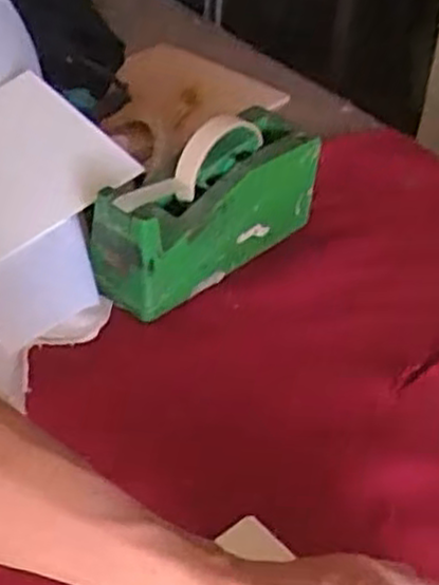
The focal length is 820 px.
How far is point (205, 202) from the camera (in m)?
0.631
